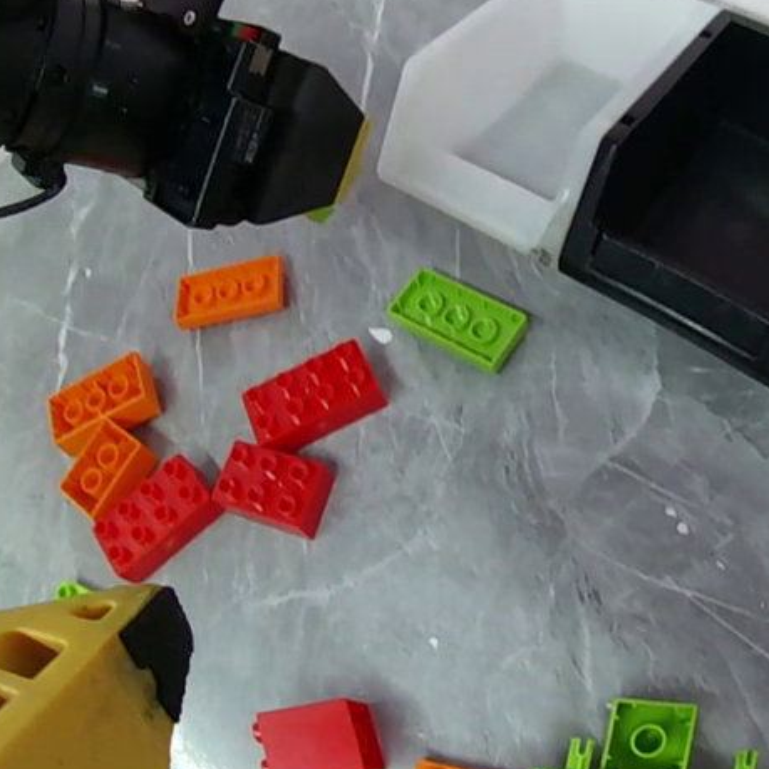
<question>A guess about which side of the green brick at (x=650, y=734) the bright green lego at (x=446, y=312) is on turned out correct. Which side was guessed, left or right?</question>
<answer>left</answer>
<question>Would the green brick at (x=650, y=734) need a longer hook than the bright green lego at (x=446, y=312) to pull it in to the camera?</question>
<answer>no</answer>
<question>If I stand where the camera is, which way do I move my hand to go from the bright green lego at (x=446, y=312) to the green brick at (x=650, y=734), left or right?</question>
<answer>right</answer>
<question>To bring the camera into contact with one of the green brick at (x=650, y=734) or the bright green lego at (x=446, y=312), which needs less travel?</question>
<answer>the green brick</answer>
